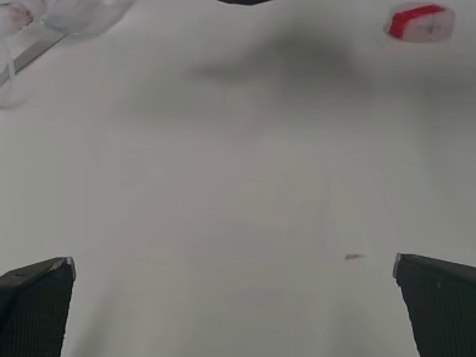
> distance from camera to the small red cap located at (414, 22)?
In camera coordinates, the small red cap located at (414, 22) has a depth of 30.0 cm.
